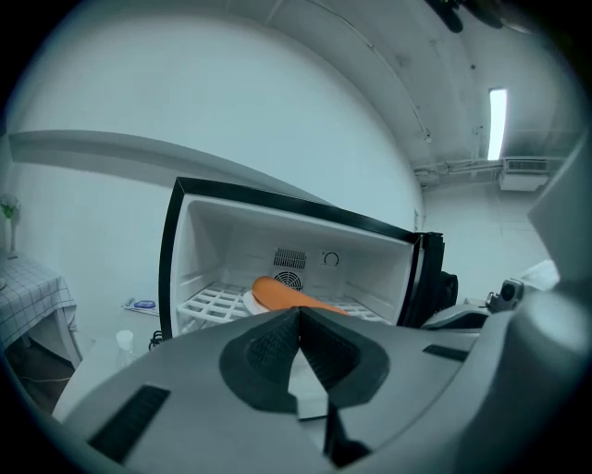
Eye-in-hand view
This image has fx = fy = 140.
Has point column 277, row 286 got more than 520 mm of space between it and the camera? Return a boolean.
false
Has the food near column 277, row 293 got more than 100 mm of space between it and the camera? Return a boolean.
true
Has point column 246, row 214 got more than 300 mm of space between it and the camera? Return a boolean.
false
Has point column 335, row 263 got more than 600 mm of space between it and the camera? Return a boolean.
false
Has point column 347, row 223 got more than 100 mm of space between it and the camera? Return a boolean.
true
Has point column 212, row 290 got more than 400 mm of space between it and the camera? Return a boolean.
false
